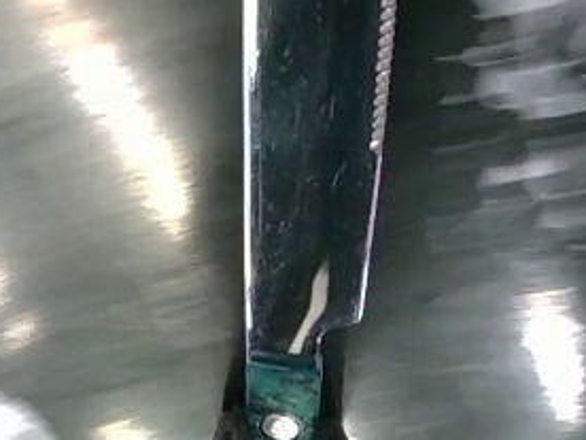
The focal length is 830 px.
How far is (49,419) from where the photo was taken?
149mm

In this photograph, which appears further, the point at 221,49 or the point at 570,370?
the point at 570,370

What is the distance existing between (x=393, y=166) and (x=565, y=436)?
0.07m

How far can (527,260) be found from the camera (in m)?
0.12

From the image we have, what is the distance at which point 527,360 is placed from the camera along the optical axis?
136mm

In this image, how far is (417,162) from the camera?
0.12 metres

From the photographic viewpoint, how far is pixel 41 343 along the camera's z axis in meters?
0.14

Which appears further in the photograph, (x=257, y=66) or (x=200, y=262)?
(x=200, y=262)

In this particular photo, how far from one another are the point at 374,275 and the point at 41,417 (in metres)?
0.07

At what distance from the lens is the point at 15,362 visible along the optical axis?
0.14 metres

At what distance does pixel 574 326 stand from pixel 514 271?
16 millimetres

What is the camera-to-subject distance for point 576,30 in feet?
0.34

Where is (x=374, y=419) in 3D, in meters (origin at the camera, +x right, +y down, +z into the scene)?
(0.015, 0.036, 0.145)

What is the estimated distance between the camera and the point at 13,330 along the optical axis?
137 mm

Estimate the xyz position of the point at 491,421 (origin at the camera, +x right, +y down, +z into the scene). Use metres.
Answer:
(0.035, 0.036, 0.144)

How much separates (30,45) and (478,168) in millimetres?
61

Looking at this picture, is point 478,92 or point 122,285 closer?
point 478,92

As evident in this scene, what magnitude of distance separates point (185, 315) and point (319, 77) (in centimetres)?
4.8

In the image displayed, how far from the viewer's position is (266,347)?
0.13 metres

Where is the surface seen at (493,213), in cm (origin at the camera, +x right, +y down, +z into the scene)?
(2.9, -0.1, 12.1)
